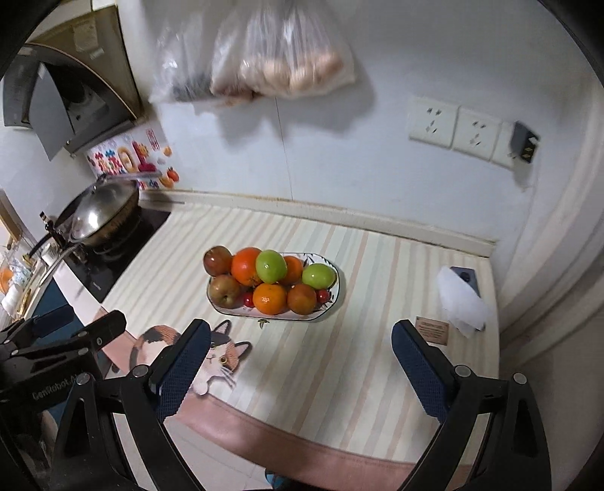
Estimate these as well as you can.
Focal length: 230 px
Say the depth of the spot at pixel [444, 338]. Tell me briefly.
Around 0.364 m.
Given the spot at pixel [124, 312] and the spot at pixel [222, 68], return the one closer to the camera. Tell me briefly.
The spot at pixel [222, 68], it seems.
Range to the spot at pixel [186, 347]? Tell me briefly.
Approximately 0.086 m.
